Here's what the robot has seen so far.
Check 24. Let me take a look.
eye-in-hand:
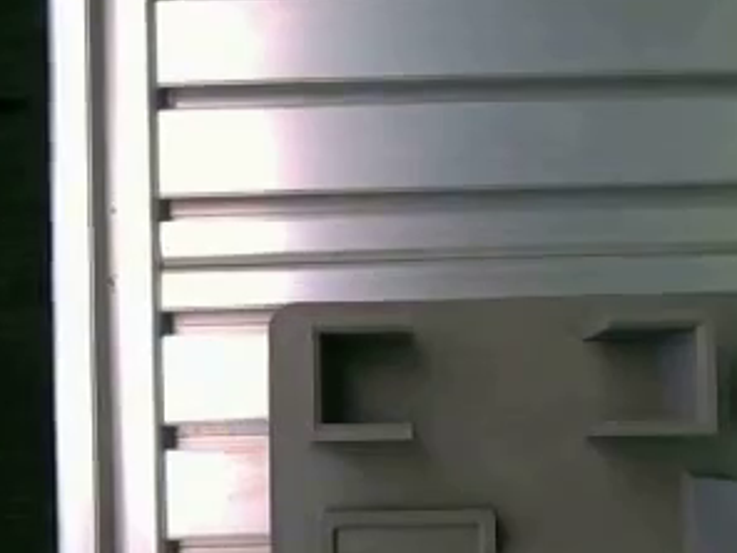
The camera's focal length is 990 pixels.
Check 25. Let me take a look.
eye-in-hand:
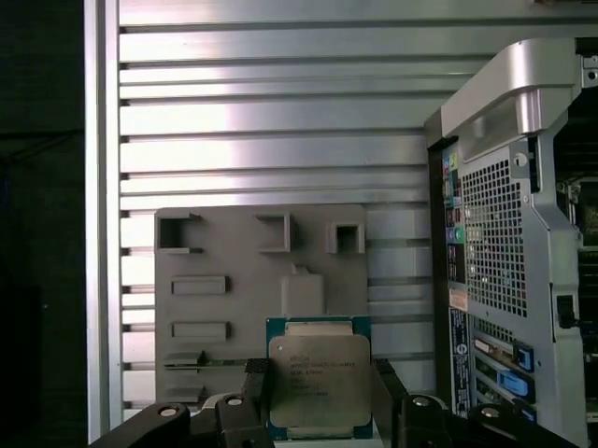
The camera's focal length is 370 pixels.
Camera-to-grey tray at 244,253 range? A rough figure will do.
The depth of the grey tray at 244,253 is 0.38 m.
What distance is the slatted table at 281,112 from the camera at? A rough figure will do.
In this image, the depth of the slatted table at 281,112 is roughly 0.40 m.
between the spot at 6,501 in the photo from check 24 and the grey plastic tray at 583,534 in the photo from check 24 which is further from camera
Depth comparison of the spot at 6,501 in the photo from check 24 and the grey plastic tray at 583,534 in the photo from check 24: the farther is the spot at 6,501 in the photo from check 24.
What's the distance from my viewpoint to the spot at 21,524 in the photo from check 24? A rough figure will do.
The camera's distance to the spot at 21,524 in the photo from check 24 comes out to 1.14 m.
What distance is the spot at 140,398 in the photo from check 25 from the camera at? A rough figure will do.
Seen from the camera, the spot at 140,398 in the photo from check 25 lies at a depth of 0.38 m.
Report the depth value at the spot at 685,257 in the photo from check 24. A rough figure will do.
In camera coordinates, the spot at 685,257 in the photo from check 24 has a depth of 0.35 m.
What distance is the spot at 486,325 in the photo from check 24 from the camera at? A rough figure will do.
The spot at 486,325 in the photo from check 24 sits 0.34 m from the camera.
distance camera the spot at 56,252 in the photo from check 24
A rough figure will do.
From the look of it, the spot at 56,252 in the photo from check 24 is 0.35 m from the camera.
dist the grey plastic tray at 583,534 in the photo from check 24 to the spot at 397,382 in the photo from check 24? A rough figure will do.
Between the grey plastic tray at 583,534 in the photo from check 24 and the spot at 397,382 in the photo from check 24, the distance is 0.08 m.
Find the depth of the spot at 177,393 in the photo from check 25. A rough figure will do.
The camera's distance to the spot at 177,393 in the photo from check 25 comes out to 0.36 m.
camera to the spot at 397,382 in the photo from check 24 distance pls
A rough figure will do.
Measured from the camera, the spot at 397,382 in the photo from check 24 is 0.34 m away.
